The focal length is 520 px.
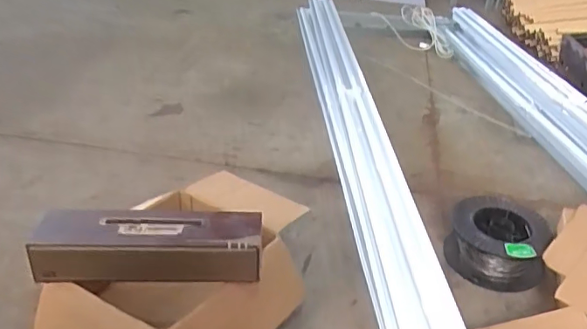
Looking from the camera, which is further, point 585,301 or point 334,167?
point 334,167

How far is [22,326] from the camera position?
43.16 inches

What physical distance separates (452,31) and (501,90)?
880 mm

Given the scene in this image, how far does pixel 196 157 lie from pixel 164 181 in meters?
0.15

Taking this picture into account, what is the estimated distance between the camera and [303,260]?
47.64 inches

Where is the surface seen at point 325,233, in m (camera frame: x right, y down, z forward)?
(0.083, 0.176, 1.335)

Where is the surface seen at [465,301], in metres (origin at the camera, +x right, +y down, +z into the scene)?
(0.374, 0.299, 1.107)

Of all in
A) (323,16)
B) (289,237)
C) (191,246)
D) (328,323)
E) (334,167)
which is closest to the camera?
(191,246)

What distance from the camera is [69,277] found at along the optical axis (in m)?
0.98

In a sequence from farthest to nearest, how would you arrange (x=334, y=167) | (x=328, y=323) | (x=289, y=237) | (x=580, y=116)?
(x=580, y=116), (x=334, y=167), (x=289, y=237), (x=328, y=323)

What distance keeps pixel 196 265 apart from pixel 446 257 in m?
0.62

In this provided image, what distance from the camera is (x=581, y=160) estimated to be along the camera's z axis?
1604 mm

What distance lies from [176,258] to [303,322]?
28.6 cm

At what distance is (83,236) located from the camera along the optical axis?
96.1 centimetres

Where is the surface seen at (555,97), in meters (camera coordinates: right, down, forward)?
(0.961, -0.247, 1.812)

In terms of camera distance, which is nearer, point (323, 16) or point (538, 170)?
point (538, 170)

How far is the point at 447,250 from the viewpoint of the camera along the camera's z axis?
1.26 meters

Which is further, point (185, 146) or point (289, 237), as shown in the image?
point (185, 146)

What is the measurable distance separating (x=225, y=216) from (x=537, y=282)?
70.8 cm

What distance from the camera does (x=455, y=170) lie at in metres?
1.59

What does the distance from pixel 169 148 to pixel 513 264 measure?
43.36 inches

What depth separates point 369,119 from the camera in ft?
5.04

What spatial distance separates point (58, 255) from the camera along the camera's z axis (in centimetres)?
95.8
